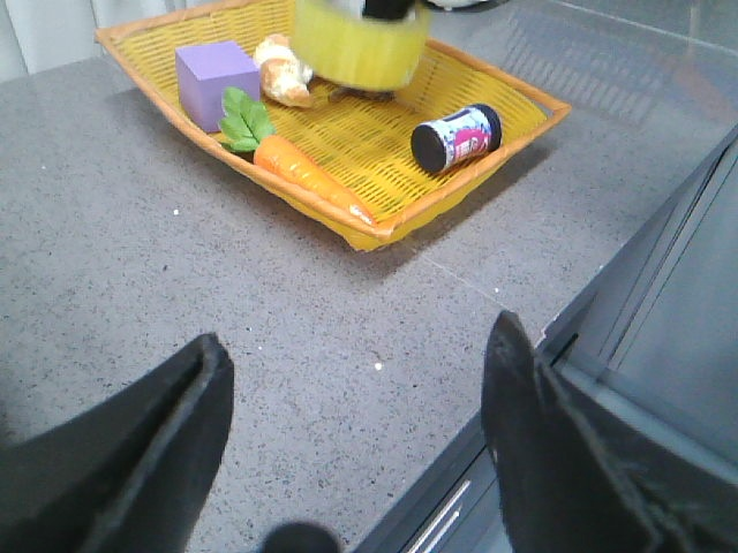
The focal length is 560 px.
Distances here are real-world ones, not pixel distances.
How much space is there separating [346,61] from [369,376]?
0.239 metres

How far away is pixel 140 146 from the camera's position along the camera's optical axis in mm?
556

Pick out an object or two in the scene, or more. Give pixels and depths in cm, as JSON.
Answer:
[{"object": "yellow basket", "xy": [381, 151], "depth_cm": 56.3}, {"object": "carrot", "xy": [306, 175], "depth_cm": 47.1}]

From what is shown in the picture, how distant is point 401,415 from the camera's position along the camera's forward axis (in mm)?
349

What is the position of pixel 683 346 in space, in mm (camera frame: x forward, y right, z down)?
(1041, 572, 174)

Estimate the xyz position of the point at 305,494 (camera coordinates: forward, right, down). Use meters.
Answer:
(0.309, -0.035, 0.132)

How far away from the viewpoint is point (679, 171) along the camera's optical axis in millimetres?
580

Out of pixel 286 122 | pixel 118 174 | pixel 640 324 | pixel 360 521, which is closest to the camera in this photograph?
pixel 360 521

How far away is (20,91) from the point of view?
62.5 centimetres

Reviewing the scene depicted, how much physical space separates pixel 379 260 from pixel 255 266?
98mm

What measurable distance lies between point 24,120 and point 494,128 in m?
0.472

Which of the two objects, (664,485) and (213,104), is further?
(213,104)

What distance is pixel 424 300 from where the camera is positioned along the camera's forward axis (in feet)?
1.386

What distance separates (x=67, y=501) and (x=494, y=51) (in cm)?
81.1

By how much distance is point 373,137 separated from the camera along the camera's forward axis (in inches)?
22.88

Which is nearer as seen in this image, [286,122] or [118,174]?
[118,174]

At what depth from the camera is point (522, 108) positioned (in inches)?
22.15

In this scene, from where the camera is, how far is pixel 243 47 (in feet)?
2.172
